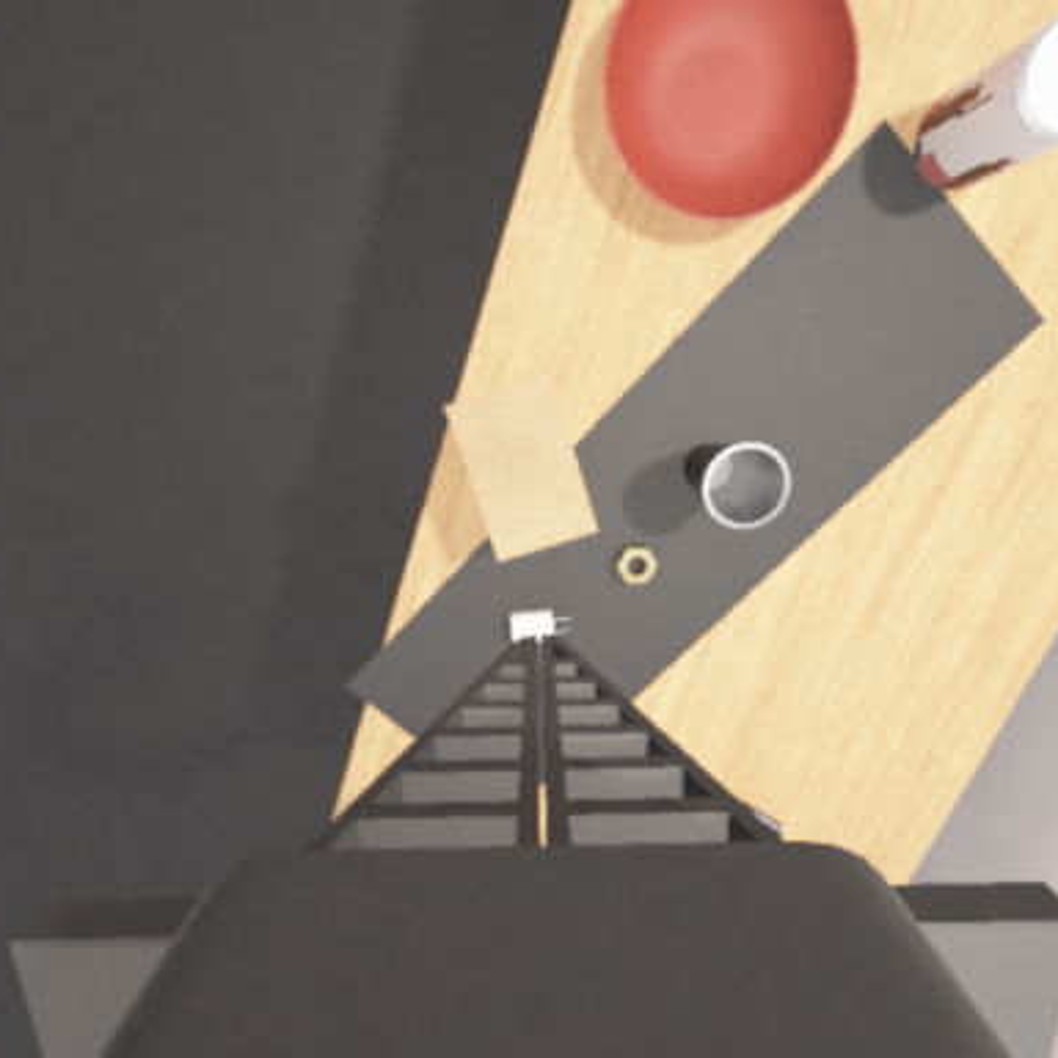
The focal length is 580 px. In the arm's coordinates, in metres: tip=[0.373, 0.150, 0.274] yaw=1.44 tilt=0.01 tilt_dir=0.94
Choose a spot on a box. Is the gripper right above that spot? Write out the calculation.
Box: pixel (522, 467)
Going straight down, the gripper lands at: (532, 474)
Offset right in the picture ≈ -0.008 m
Offset up in the picture ≈ 0.006 m
Picture right, in the arm's axes = (cos(yaw), sin(yaw)) = (cos(1.44), sin(1.44)) = (0.130, 0.991)
Picture up, in the arm's axes = (-sin(yaw), cos(yaw)) = (-0.991, 0.130)
Move = offset right × picture right + offset up × picture up = -0.008 × (0.130, 0.991) + 0.006 × (-0.991, 0.130) = (-0.007, -0.007) m
Target = tip + move = (0.373, 0.150) + (-0.007, -0.007) = (0.366, 0.143) m
Length of the move = √((-0.007)² + (-0.007)²) = 0.010 m
Lined up (within 0.02 m)? 0.010 < 0.02, so yes
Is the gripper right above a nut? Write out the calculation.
Nut: pixel (635, 574)
Going straight down, the gripper lands at: (532, 474)
Offset right in the picture ≈ 0.095 m
Offset up in the picture ≈ -0.112 m
Picture right, in the arm's axes = (cos(yaw), sin(yaw)) = (cos(1.44), sin(1.44)) = (0.130, 0.991)
Picture up, in the arm's axes = (-sin(yaw), cos(yaw)) = (-0.991, 0.130)
Move = offset right × picture right + offset up × picture up = 0.095 × (0.130, 0.991) + (-0.112) × (-0.991, 0.130) = (0.123, 0.080) m
Target = tip + move = (0.373, 0.150) + (0.123, 0.080) = (0.496, 0.230) m
Length of the move = √(0.123² + 0.080²) = 0.147 m
Lined up (within 0.02 m)? 0.147 ≥ 0.02, so no
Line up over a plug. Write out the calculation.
Plug: pixel (535, 624)
Going straight down, the gripper lands at: (532, 474)
Offset right in the picture ≈ 0.000 m
Offset up in the picture ≈ -0.155 m
Picture right, in the arm's axes = (cos(yaw), sin(yaw)) = (cos(1.44), sin(1.44)) = (0.130, 0.991)
Picture up, in the arm's axes = (-sin(yaw), cos(yaw)) = (-0.991, 0.130)
Move = offset right × picture right + offset up × picture up = 0.000 × (0.130, 0.991) + (-0.155) × (-0.991, 0.130) = (0.154, -0.020) m
Target = tip + move = (0.373, 0.150) + (0.154, -0.020) = (0.527, 0.130) m
Length of the move = √(0.154² + (-0.020)²) = 0.155 m
Already lined up (within 0.02 m)? 0.155 ≥ 0.02, so no
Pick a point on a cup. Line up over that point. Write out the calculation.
Cup: pixel (739, 480)
Going straight down, the gripper lands at: (532, 474)
Offset right in the picture ≈ 0.184 m
Offset up in the picture ≈ -0.022 m
Picture right, in the arm's axes = (cos(yaw), sin(yaw)) = (cos(1.44), sin(1.44)) = (0.130, 0.991)
Picture up, in the arm's axes = (-sin(yaw), cos(yaw)) = (-0.991, 0.130)
Move = offset right × picture right + offset up × picture up = 0.184 × (0.130, 0.991) + (-0.022) × (-0.991, 0.130) = (0.046, 0.179) m
Target = tip + move = (0.373, 0.150) + (0.046, 0.179) = (0.419, 0.329) m
Length of the move = √(0.046² + 0.179²) = 0.185 m
Already lined up (within 0.02 m)? 0.185 ≥ 0.02, so no
